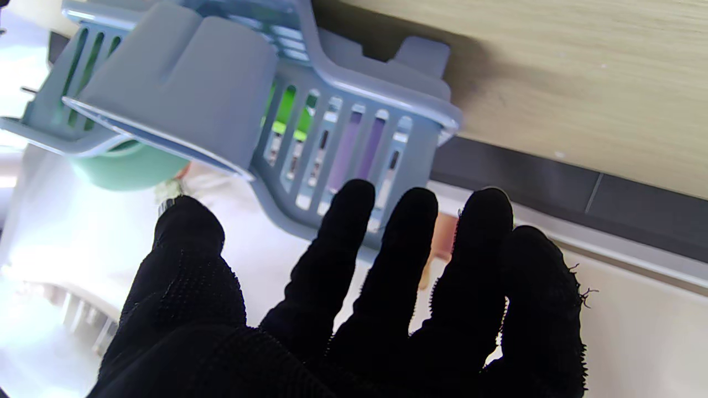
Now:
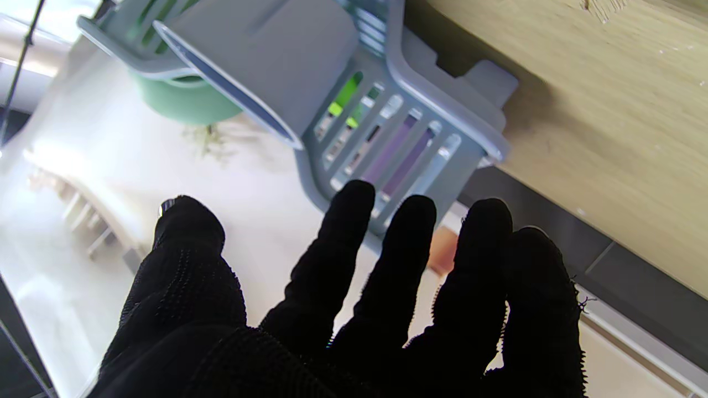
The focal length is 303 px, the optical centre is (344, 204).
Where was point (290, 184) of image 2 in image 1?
hidden
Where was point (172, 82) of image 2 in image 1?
[109, 154]
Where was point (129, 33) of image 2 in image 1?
[54, 120]
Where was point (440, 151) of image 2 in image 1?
[396, 137]
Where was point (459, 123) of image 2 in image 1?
[405, 105]
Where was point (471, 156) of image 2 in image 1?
[428, 133]
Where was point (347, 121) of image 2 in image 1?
[295, 136]
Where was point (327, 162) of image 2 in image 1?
[288, 182]
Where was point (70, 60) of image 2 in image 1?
[25, 166]
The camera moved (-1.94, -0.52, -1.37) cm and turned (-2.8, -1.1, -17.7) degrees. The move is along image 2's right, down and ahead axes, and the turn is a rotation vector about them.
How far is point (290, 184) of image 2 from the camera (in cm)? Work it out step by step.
In image 1: hidden, so can't triangulate
Depth ~ 76.7 cm
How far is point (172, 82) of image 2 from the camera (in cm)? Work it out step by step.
In image 1: (109, 154)
Lens distortion: small
Corrected for the turn = (109, 154) rotated by (2.8, 1.1, 17.7) degrees = (143, 71)
Disparity in x = 143 - 172 = -29 px
Pixels from centre = 143 - 344 = -201 px
Depth = (focal length * move right - pixels from centre * move ahead) / disparity = (303 * (-1.94) - (-201) * (-1.37)) / (-29) = (-587.82 - 275.37) / (-29) = -863.19 / (-29) = 29.8 cm
